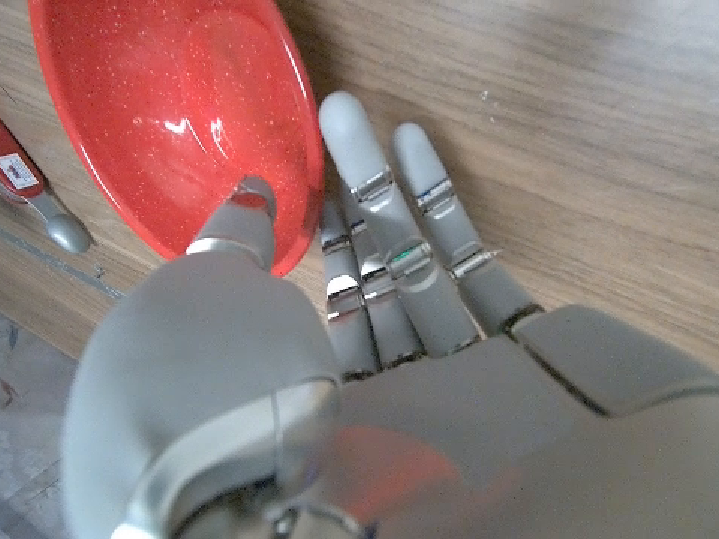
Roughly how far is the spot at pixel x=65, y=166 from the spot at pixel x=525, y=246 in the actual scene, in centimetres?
Roughly 38.2 cm in a straight line.
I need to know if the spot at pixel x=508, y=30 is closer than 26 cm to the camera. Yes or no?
yes
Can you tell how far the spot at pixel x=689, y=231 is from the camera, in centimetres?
The depth is 14.5 cm.
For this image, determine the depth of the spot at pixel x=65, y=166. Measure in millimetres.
I'd estimate 303 mm.
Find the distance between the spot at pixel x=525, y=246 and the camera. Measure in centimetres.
Its depth is about 17.7 cm.
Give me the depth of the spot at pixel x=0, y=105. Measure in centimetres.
Around 29.5 cm.
